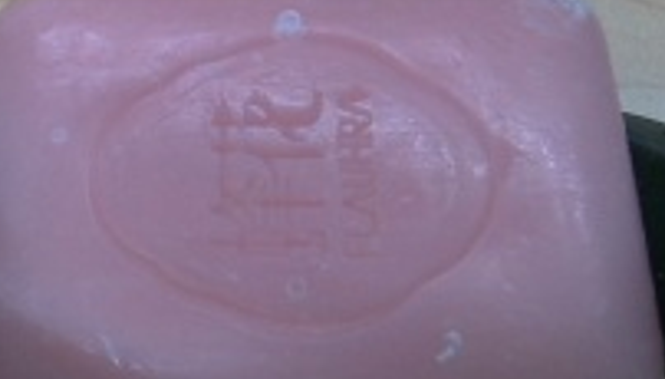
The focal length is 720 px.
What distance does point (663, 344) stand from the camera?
3.48 inches

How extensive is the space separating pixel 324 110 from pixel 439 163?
0.01 metres

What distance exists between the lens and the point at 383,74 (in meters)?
0.08

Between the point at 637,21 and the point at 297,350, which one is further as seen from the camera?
the point at 637,21

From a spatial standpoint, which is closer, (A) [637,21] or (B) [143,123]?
(B) [143,123]

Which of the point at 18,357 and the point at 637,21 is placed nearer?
the point at 18,357

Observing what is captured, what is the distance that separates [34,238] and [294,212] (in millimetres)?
28

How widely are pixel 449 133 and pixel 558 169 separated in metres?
0.01

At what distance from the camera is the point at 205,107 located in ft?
0.25

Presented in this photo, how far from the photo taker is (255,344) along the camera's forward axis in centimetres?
7.3

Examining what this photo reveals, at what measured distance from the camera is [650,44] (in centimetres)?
13.8

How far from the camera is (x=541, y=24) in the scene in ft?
0.28

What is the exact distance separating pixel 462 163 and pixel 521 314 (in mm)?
16

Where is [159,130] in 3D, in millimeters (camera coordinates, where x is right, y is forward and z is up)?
(-19, 77, 6)

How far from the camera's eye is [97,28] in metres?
0.08

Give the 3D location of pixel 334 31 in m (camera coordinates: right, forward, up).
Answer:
(0.000, 0.080, 0.018)

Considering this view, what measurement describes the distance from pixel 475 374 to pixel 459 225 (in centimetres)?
1.5

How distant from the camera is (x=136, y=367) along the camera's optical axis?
7.2 centimetres

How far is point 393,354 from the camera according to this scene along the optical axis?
7.4 cm

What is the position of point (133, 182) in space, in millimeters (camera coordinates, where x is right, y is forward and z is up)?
(-22, 76, 1)
